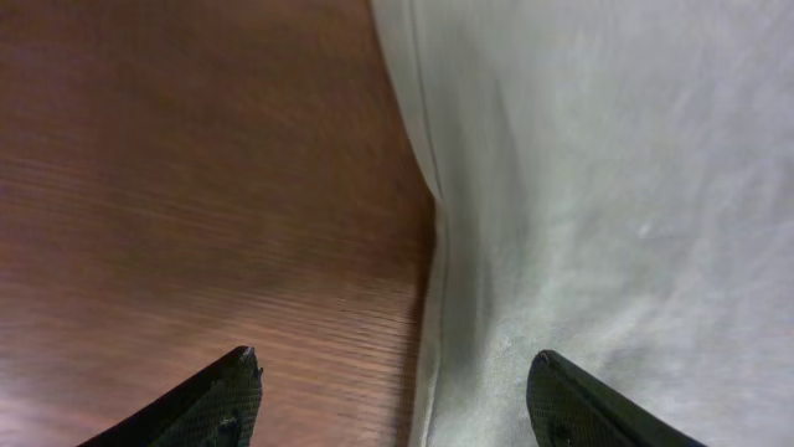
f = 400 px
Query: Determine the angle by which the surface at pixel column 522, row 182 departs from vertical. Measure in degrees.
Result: 89
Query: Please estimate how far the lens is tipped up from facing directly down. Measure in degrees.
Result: 3
